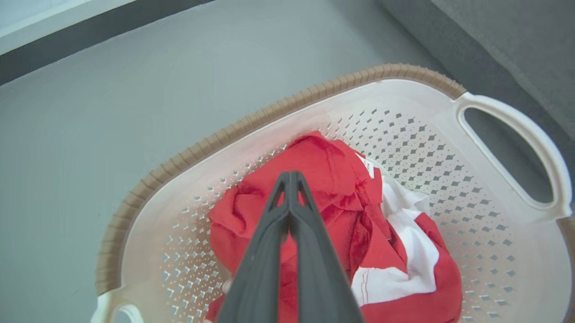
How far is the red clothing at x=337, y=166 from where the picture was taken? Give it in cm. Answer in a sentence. In camera coordinates, the red clothing at x=337, y=166 has a depth of 19.9 centimeters.
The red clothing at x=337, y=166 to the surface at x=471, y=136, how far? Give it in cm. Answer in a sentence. The 3D distance between the red clothing at x=337, y=166 and the surface at x=471, y=136 comes to 11.8 centimeters.
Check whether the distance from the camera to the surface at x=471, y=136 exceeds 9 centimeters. yes
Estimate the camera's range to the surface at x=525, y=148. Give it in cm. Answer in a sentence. From where the picture was taken, the surface at x=525, y=148 is about 27.3 centimeters away.
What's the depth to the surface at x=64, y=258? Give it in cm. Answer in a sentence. The surface at x=64, y=258 has a depth from the camera of 25.4 centimeters.
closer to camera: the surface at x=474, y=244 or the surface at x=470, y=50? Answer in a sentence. Of the surface at x=474, y=244 and the surface at x=470, y=50, the lower depth value goes to the surface at x=474, y=244.
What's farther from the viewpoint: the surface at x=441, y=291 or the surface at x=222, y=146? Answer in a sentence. Between the surface at x=222, y=146 and the surface at x=441, y=291, the one that lies farther from the camera is the surface at x=441, y=291.
